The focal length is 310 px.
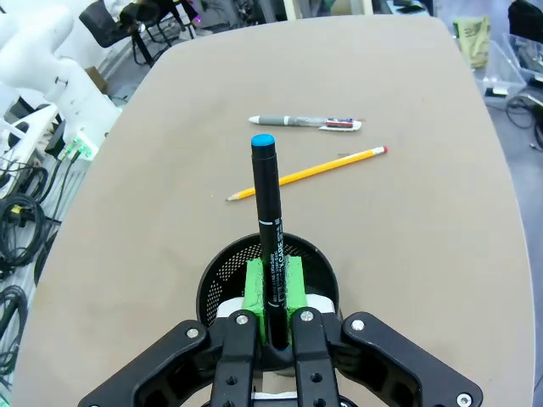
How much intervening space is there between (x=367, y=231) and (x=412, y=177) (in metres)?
0.083

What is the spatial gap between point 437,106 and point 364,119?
4.13 inches

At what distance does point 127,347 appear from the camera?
0.304 meters

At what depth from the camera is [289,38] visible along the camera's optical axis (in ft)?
2.123

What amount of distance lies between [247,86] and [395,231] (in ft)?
1.332

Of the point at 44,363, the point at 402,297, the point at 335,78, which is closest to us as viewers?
the point at 402,297

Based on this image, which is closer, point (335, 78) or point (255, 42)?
point (335, 78)

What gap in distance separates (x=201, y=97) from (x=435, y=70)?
0.437 metres

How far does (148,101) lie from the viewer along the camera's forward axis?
676mm

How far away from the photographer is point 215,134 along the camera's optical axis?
0.488 m

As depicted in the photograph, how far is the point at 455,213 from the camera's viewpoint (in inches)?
10.14

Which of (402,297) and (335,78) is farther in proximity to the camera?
(335,78)

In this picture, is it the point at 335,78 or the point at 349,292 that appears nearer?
the point at 349,292

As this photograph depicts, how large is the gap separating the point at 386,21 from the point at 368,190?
20.05 inches

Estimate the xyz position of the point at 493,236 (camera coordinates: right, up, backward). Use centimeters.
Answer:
(20.4, -2.1, -22.7)

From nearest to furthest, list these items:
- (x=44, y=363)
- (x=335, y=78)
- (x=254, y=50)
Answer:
(x=44, y=363)
(x=335, y=78)
(x=254, y=50)

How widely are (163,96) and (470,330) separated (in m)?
0.709

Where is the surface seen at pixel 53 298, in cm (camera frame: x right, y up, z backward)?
(-35.4, -14.1, -41.6)

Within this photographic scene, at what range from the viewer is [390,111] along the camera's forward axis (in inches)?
15.09

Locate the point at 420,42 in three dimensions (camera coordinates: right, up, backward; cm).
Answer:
(29.0, 32.2, -47.4)

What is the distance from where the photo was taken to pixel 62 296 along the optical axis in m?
0.408

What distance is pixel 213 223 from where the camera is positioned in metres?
0.375

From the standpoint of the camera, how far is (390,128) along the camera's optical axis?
363 millimetres
